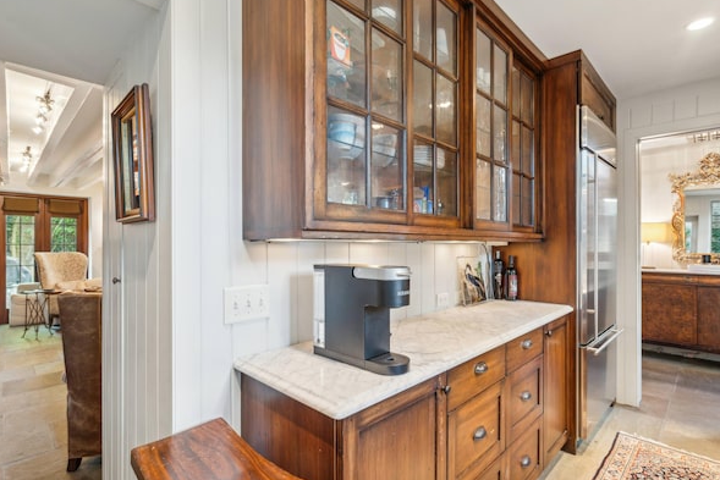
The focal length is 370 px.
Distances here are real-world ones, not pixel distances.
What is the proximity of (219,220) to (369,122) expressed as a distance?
61 cm

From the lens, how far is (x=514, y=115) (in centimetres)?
216

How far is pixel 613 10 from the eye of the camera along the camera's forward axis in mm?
1936

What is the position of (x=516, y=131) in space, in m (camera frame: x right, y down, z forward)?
(0.93, -0.64, 2.19)

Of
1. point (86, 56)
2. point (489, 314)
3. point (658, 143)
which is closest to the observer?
point (86, 56)

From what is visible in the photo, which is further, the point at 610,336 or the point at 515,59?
the point at 610,336

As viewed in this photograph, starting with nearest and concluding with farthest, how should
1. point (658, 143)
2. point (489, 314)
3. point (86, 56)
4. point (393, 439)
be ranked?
point (393, 439)
point (86, 56)
point (489, 314)
point (658, 143)

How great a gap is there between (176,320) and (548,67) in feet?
8.50

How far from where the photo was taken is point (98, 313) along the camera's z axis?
229 cm

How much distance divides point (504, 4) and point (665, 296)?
3.91 m

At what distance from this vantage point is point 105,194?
6.46ft

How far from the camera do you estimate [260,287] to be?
1.36 meters

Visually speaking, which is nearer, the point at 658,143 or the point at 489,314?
the point at 489,314

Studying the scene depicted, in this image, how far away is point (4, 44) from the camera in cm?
152

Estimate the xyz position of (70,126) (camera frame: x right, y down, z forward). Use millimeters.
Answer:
(-2578, -1011, 3383)

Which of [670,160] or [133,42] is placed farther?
[670,160]

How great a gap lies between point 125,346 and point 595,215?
2763 mm

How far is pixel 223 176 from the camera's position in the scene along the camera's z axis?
1.30 m

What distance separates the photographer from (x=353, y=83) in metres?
1.27

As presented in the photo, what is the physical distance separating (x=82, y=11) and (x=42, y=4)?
107 mm

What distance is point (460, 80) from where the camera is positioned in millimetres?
1740

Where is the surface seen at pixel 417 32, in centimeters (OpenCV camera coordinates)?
(24, -86, 154)

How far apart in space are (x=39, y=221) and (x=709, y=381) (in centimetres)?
954
